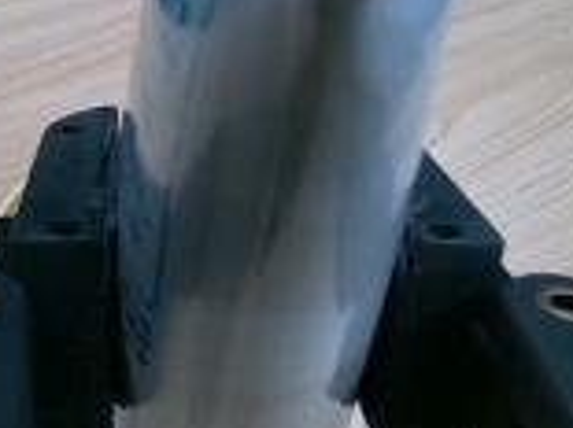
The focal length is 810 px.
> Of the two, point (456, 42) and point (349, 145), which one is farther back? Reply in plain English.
The farther one is point (456, 42).
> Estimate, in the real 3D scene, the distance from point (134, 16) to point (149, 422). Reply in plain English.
They're about 0.362m apart.
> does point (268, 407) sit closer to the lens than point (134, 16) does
yes
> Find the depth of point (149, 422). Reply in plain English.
Looks like 0.086m.
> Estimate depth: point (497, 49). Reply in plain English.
Roughly 0.461m from the viewpoint.
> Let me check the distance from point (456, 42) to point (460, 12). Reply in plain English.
Around 0.028m, point to point.
